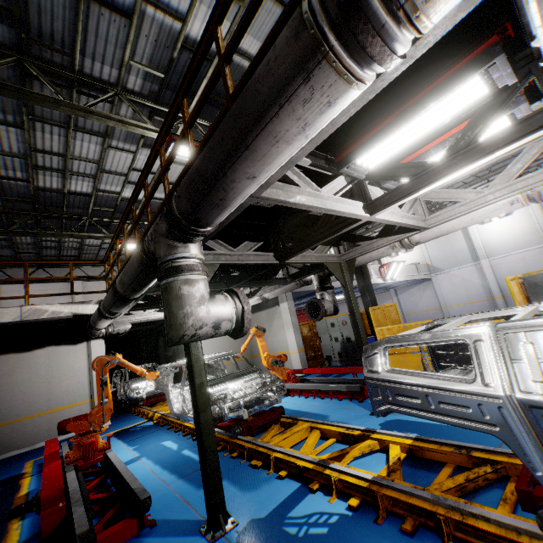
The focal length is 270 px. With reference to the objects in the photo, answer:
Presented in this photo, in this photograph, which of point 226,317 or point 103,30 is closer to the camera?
point 226,317

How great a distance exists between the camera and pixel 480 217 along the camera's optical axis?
15.1ft

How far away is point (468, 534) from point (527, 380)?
1.64 m

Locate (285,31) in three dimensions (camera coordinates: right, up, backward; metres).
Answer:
(0.07, 1.16, -1.31)

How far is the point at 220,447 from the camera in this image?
5684 mm

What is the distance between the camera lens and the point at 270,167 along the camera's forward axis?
6.04 feet

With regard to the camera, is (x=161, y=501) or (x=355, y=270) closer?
(x=161, y=501)

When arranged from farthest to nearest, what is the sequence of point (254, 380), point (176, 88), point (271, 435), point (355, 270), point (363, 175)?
1. point (355, 270)
2. point (176, 88)
3. point (254, 380)
4. point (271, 435)
5. point (363, 175)

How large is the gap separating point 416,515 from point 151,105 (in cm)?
1003

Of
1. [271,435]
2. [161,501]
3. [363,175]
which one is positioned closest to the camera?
[363,175]

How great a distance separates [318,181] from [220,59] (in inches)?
79.0

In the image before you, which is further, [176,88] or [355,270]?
[355,270]

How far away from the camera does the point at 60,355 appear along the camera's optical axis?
10.3m

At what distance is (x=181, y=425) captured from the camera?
745cm

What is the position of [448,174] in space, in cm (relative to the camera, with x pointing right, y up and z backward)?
(196, 107, -300)

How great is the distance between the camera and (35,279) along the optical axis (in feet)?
25.3

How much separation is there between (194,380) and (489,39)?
4.47 m

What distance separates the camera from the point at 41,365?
9891mm

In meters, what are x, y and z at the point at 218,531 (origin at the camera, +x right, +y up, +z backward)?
(-0.63, -3.09, -3.22)

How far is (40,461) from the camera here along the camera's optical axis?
7.64 metres

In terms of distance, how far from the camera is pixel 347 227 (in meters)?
4.02

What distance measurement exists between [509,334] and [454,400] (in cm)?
69

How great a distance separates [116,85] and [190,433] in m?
9.42
